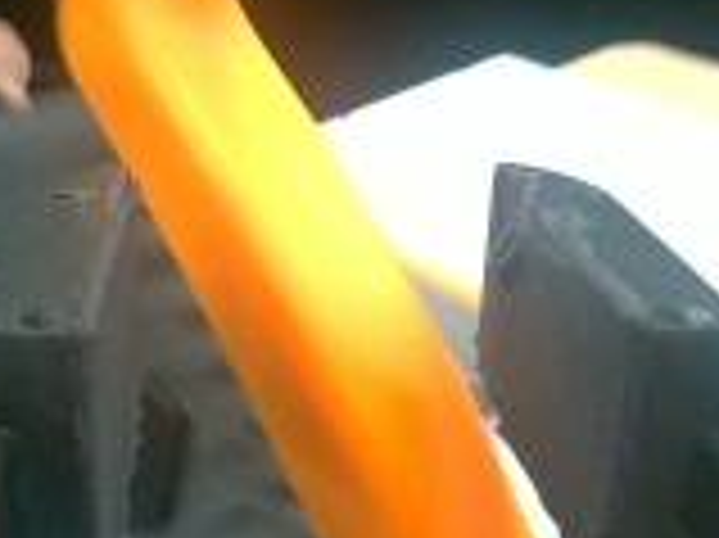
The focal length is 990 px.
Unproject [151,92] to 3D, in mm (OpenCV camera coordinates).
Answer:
(-24, -20, 109)

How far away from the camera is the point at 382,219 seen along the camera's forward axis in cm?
48.2

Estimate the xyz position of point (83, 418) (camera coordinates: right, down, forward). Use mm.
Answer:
(-21, 11, 71)

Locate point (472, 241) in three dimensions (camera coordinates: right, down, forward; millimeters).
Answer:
(50, -13, 463)

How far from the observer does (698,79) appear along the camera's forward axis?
2.020ft

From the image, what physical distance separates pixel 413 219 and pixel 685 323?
1.335ft

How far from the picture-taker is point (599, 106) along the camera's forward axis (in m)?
0.56

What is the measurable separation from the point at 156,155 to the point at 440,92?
0.51m

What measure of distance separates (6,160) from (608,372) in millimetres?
133

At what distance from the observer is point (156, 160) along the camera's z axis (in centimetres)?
11.0

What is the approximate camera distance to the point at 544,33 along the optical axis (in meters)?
1.51

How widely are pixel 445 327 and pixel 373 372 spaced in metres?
0.32

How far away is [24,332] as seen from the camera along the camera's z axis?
69 mm

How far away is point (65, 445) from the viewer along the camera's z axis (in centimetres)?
7.2

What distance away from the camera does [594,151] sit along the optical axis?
52.1 centimetres

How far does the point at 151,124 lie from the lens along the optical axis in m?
0.11

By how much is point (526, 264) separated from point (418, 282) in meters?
0.34
